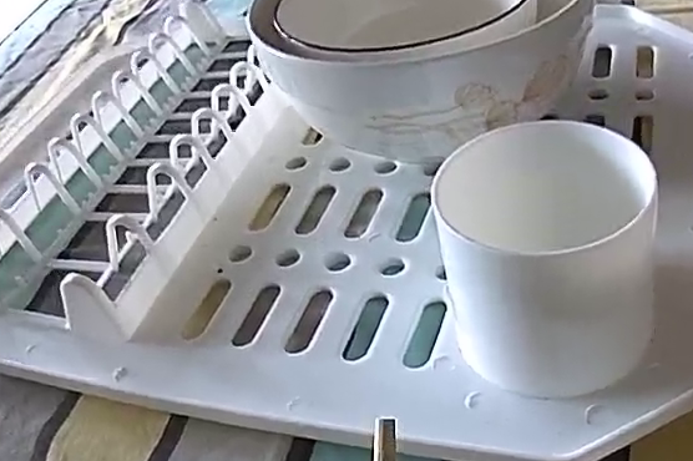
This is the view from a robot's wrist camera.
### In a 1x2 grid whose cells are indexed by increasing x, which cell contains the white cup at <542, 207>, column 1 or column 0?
Column 1

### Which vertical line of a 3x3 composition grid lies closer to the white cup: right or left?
Right

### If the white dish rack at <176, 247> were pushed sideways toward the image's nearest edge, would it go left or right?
Left

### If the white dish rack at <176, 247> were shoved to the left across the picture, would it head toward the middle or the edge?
The edge

